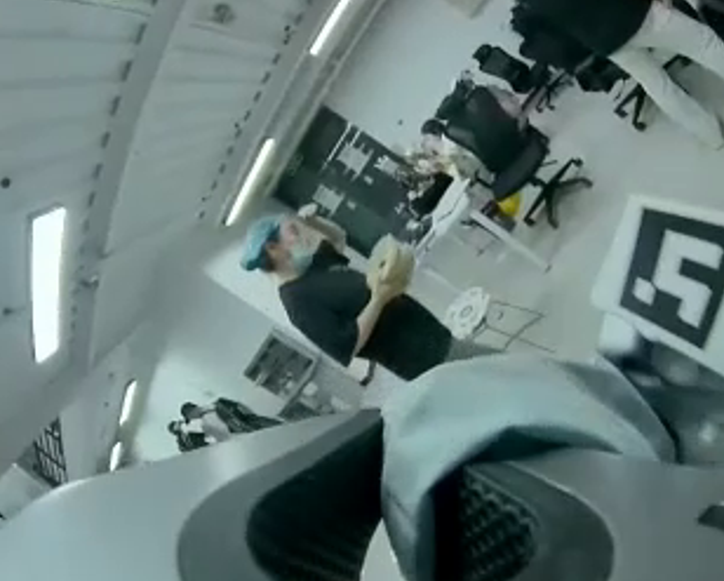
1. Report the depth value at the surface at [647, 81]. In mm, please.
About 1168 millimetres.
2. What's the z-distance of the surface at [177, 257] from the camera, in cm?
Maybe 390.8 centimetres.
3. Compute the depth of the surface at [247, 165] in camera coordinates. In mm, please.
Estimated at 3648 millimetres.
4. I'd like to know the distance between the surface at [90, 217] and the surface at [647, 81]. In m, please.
Roughly 3.531 metres in a straight line.
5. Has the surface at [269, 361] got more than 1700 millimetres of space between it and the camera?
Yes.
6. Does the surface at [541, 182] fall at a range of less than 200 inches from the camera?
Yes.
